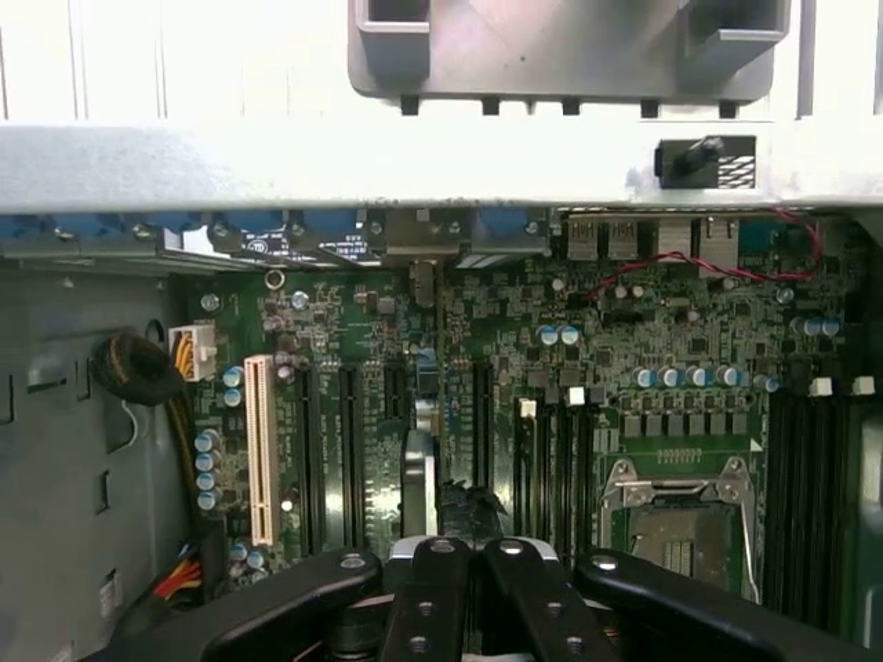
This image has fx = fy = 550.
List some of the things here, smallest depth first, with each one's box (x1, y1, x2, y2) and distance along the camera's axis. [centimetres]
1. black cable bundle: [92, 332, 185, 407], 19.2 cm
2. white power connector: [168, 324, 218, 382], 23.7 cm
3. green motherboard: [189, 236, 862, 600], 25.5 cm

